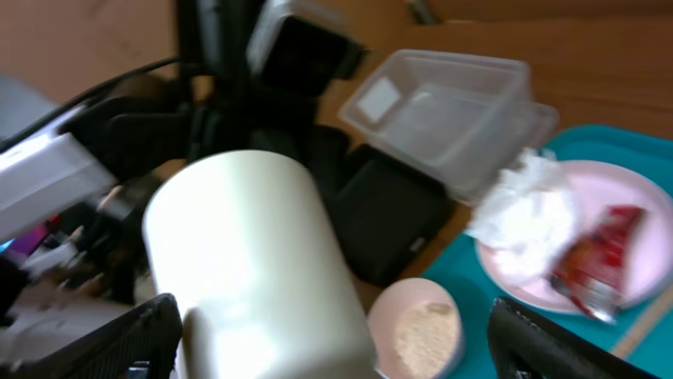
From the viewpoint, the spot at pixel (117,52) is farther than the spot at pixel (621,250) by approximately 436 mm.
